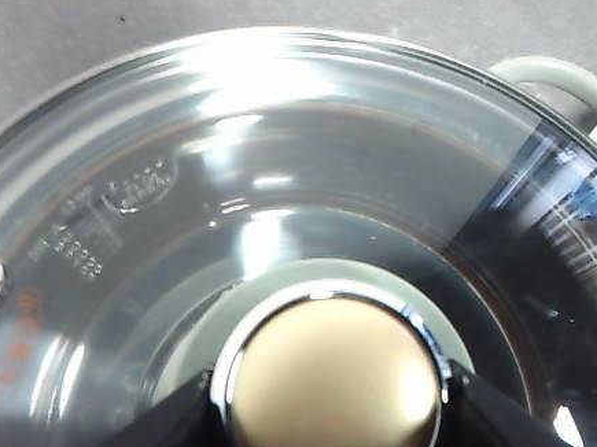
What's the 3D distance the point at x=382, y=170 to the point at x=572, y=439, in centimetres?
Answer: 9
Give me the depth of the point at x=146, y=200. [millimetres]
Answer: 176
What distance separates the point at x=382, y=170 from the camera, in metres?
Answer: 0.18
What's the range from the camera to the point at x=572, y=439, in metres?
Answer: 0.17
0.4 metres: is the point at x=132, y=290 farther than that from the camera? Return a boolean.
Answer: false
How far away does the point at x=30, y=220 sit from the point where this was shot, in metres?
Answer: 0.17
